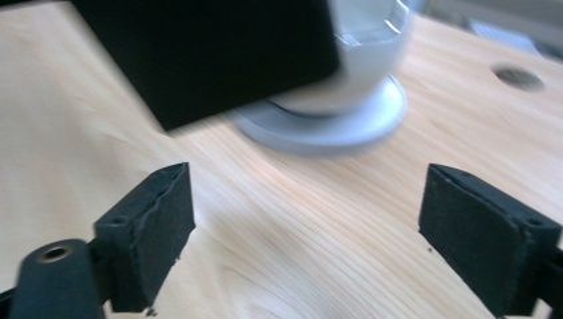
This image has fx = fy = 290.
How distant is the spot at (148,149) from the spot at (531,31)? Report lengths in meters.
About 1.398 m
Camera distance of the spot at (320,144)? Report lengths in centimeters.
About 22.0 cm
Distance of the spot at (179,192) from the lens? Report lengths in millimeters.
About 87 mm
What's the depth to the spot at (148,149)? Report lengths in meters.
About 0.226 m
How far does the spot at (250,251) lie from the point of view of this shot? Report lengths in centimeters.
About 17.3 cm
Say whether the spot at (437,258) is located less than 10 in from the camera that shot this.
Yep
